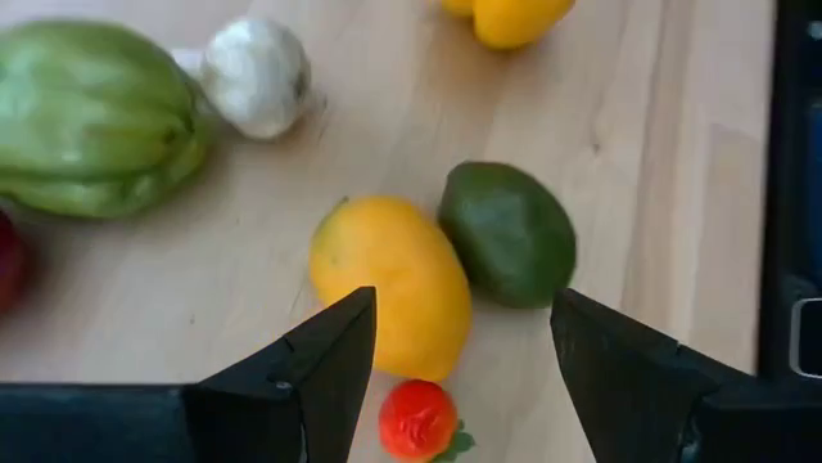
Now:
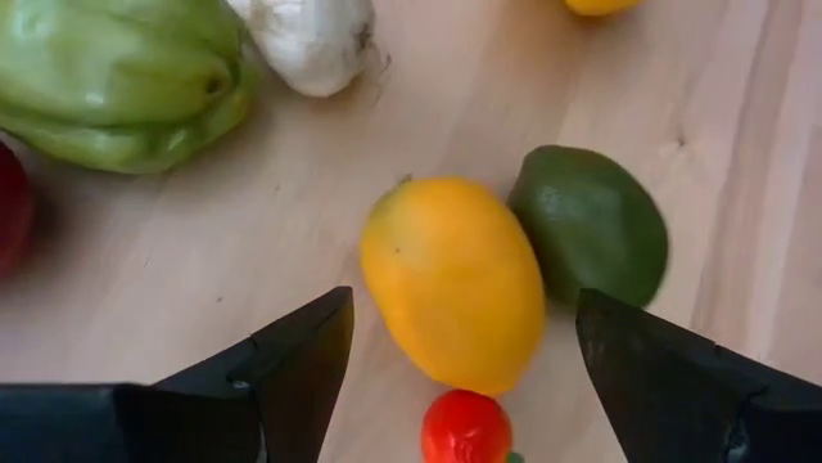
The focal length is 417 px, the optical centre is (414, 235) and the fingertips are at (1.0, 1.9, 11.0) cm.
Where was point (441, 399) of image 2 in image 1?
[394, 388]
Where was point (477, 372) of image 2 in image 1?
[416, 361]
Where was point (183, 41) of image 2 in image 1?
[142, 105]
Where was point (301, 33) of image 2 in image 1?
[245, 89]
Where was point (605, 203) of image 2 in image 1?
[514, 208]
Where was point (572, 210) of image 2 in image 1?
[487, 215]
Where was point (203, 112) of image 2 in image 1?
[164, 161]
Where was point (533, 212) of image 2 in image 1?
[457, 220]
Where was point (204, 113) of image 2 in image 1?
[165, 162]
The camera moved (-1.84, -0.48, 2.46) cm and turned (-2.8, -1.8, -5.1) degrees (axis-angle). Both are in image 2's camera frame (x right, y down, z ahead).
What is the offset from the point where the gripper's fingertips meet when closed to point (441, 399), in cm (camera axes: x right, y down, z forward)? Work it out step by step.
Match in image 1: (394, 388)
Lens distortion: small
Corrected for the turn = (394, 388) rotated by (2.8, 1.8, 5.1) degrees = (395, 363)
Parallax in x = 395 - 441 = -46 px
Pixels from centre = 395 - 414 = -19 px
Depth = (focal length * move right - pixels from centre * move ahead) / parallax = (417 * (-1.84) - (-19) * 2.46) / (-46) = (-767.28 - (-46.74)) / (-46) = -720.54 / (-46) = 15.7 cm
Right of the camera = (x - centre x) * depth / focal length = (441 - 414) * 15.7 / 417 = 1.0 cm
Down from the camera = (y - centre y) * depth / focal length = (399 - 235) * 15.7 / 417 = 6.2 cm
From the fingertips = (right, down, depth) - fingertips = (1.0, 6.2, 15.7) - (1.0, 1.9, 11.0) = (0.0, 4.3, 4.7) cm
Between the fingers? no
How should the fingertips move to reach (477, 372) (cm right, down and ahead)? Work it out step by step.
Match in image 1: (416, 361)
Lens distortion: small
Corrected for the turn = (416, 361) rotated by (2.8, 1.8, 5.1) degrees = (419, 339)
Parallax in x = 419 - 477 = -58 px
Pixels from centre = 419 - 414 = 5 px
Depth = (focal length * move right - pixels from centre * move ahead) / parallax = (417 * (-1.84) - 5 * 2.46) / (-58) = (-767.28 - 12.3) / (-58) = -779.58 / (-58) = 13.4 cm
Right of the camera = (x - centre x) * depth / focal length = (477 - 414) * 13.4 / 417 = 2.0 cm
Down from the camera = (y - centre y) * depth / focal length = (372 - 235) * 13.4 / 417 = 4.4 cm
From the fingertips = (right, down, depth) - fingertips = (2.0, 4.4, 13.4) - (1.0, 1.9, 11.0) = (1.0, 2.5, 2.4) cm
Between the fingers? no
